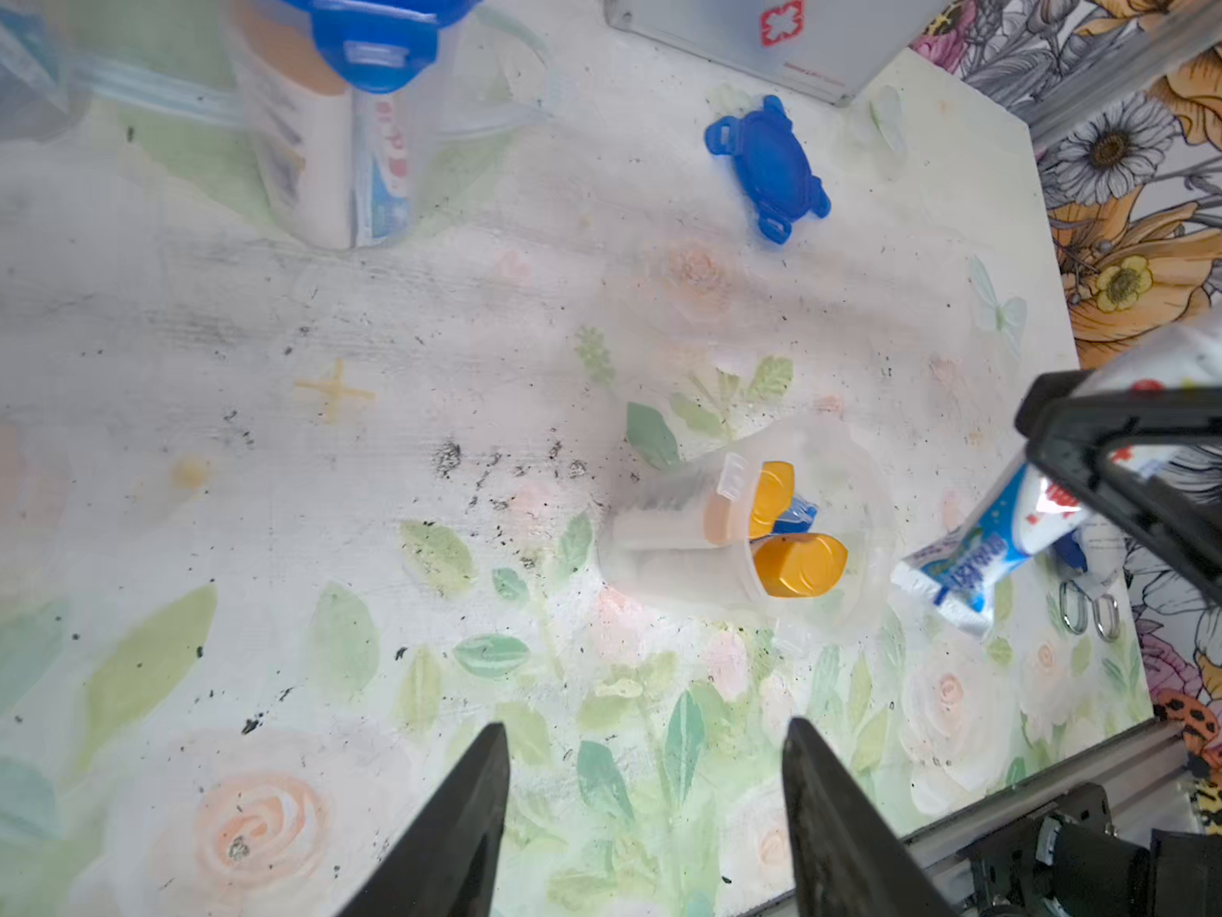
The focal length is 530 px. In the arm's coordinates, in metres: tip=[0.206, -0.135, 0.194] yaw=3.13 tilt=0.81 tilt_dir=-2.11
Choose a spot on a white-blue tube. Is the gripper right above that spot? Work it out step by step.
White-blue tube: at (991, 534)
Where the gripper would land: (471, 641)
Offset right in the image ≈ 0.103 m
Offset up in the image ≈ 0.039 m
Image right, in the arm's axes = (cos(yaw), sin(yaw)) = (cos(3.13), sin(3.13)) = (-1.000, 0.012)
Image up, in the arm's axes = (-sin(yaw), cos(yaw)) = (-0.012, -1.000)
Move = offset right * image right + offset up * image up = 0.103 * (-1.000, 0.012) + 0.039 * (-0.012, -1.000) = (-0.103, -0.038) m
New position = tip + move = (0.206, -0.135) + (-0.103, -0.038) = (0.103, -0.173) m
Length of the move = sqrt((-0.103)^2 + (-0.038)^2) = 0.110 m
Lined up (within 0.02 m)? 0.110 >= 0.02, so no
